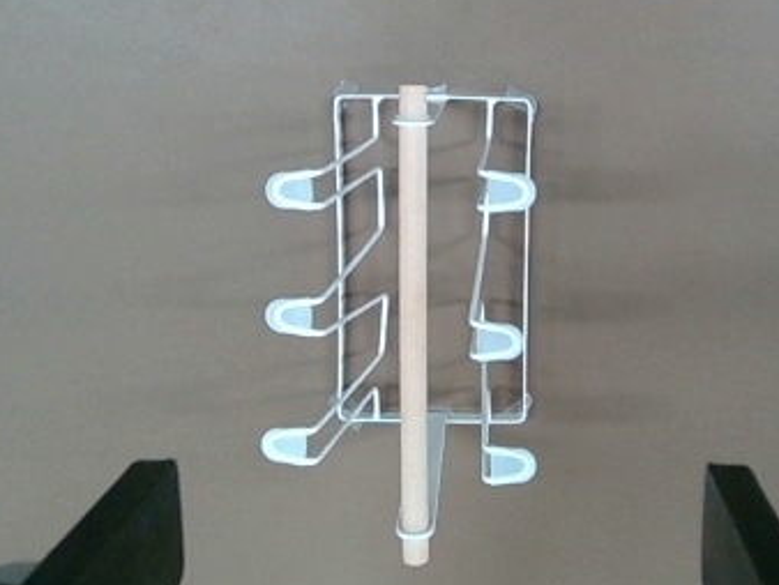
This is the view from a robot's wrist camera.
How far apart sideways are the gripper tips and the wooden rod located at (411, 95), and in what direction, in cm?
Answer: Best guess: 3.2 centimetres left.
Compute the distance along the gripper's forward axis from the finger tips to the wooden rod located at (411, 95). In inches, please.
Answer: Roughly 10.8 inches.
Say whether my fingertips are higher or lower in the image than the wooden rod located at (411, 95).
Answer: The fingertips are lower in the image.
